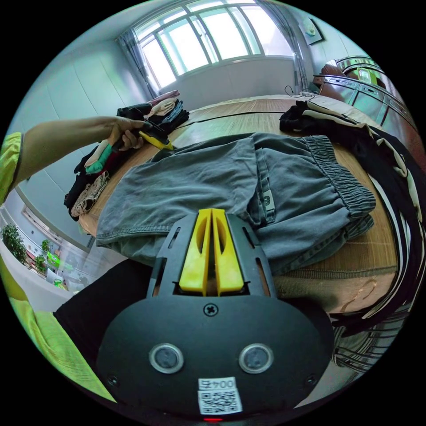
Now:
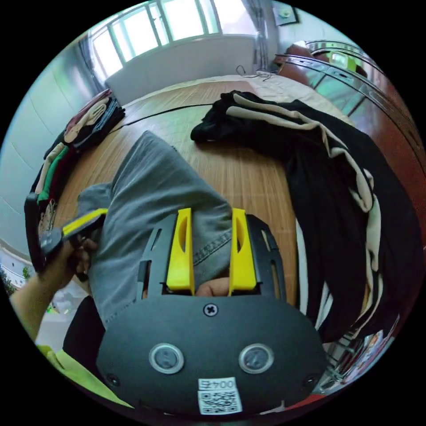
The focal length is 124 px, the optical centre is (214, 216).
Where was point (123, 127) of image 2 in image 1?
[193, 124]
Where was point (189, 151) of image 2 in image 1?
[279, 135]
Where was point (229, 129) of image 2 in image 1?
[310, 123]
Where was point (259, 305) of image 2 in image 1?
on the gripper
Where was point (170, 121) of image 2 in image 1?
[247, 119]
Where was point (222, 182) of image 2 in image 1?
hidden
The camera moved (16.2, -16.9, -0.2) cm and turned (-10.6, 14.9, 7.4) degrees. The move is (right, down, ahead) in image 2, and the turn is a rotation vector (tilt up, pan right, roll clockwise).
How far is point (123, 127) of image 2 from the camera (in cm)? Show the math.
Match in image 1: (193, 124)
Lens distortion: too large to triangulate
Depth ≈ 51.1 cm
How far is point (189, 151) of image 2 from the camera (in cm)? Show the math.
Match in image 1: (279, 135)
Lens distortion: too large to triangulate
Depth ≈ 31.0 cm
